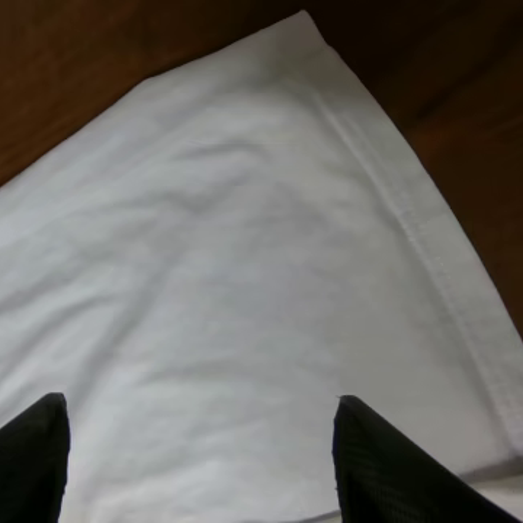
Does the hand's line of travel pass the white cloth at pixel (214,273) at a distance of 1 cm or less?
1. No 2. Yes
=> 1. No
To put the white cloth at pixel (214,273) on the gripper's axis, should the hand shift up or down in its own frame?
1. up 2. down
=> 2. down
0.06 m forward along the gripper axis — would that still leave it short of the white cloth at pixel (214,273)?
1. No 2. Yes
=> 2. Yes
